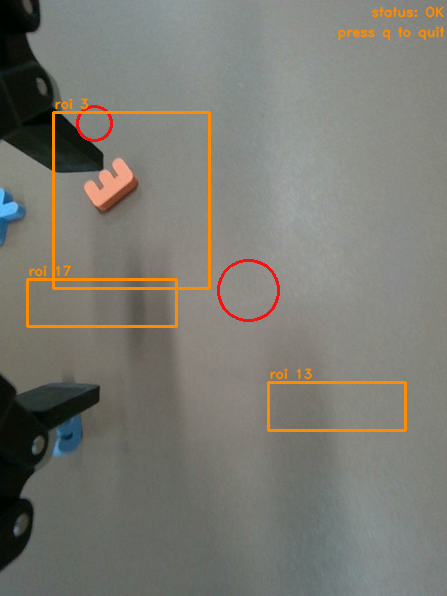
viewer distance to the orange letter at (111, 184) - 0.229 m.
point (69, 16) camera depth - 0.270 m.
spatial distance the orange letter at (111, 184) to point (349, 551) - 0.243 m.
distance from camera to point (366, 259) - 0.195 m.
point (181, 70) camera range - 0.240 m.
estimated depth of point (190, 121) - 0.233 m.
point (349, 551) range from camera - 0.175 m.
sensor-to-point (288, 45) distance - 0.226 m.
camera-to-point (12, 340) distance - 0.235 m.
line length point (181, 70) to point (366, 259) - 0.175 m.
